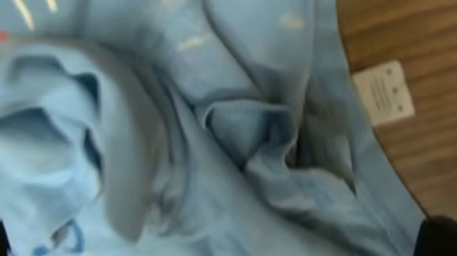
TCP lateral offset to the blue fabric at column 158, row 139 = Left: 2.0 cm
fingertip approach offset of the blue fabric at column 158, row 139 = 6.9 cm
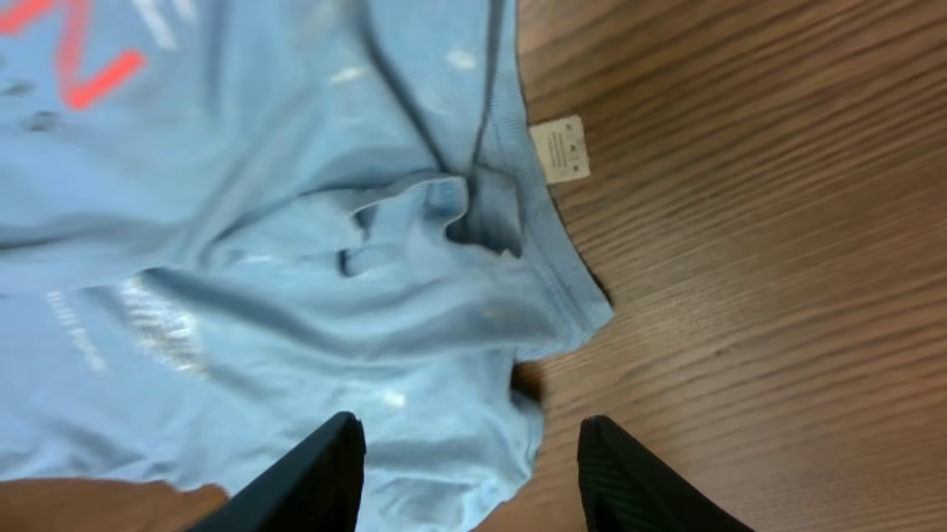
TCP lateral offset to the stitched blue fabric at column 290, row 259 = Left: 9.3 cm
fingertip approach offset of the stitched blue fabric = 15.4 cm
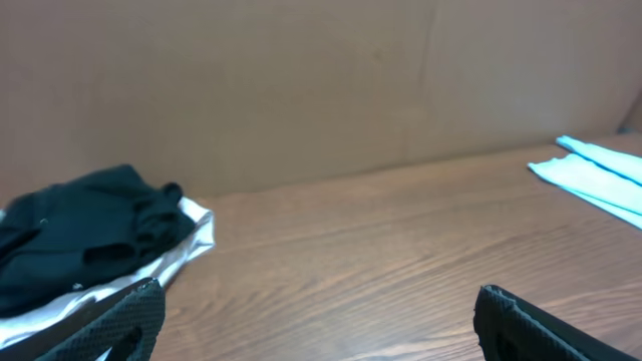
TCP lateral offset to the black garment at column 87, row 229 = Left: 25.7 cm
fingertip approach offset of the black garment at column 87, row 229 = 22.3 cm
